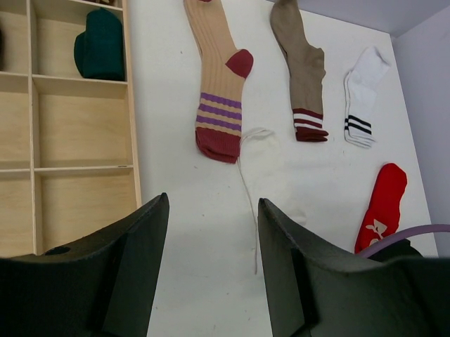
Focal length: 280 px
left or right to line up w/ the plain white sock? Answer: right
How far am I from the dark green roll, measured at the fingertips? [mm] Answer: 300
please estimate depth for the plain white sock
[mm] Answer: 491
